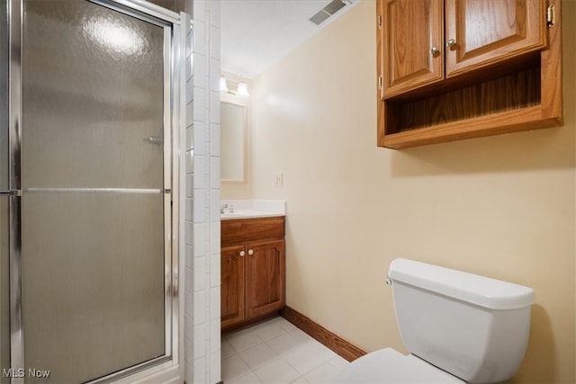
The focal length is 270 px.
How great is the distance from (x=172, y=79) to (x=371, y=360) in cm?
163

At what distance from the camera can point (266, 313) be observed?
2.16m

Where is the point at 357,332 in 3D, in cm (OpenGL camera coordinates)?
(44, -88, -167)

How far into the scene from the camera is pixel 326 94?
6.16 ft

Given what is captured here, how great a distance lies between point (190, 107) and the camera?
1.39m

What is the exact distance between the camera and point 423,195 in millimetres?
1352

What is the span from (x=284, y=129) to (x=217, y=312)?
148cm

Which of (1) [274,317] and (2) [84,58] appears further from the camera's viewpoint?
(1) [274,317]

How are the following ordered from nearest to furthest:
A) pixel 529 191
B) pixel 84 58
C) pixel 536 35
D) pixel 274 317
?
pixel 536 35
pixel 529 191
pixel 84 58
pixel 274 317

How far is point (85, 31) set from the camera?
1.23 meters

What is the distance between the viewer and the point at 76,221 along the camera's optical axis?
123 cm

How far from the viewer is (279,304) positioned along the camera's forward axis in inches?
87.7

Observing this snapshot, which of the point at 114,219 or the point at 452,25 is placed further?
the point at 114,219

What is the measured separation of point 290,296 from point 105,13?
2172 millimetres

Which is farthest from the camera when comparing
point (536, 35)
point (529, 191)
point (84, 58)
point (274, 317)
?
point (274, 317)

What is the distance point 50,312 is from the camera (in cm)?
118

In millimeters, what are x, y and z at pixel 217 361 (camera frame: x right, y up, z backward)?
(-379, -913, -1424)

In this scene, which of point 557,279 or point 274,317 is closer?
point 557,279

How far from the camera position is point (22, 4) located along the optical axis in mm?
1094

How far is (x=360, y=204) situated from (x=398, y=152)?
0.39m

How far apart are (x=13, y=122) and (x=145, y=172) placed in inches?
20.2

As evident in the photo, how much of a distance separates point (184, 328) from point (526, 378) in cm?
155

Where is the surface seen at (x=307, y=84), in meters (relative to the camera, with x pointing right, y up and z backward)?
(0.15, 0.82, -2.04)
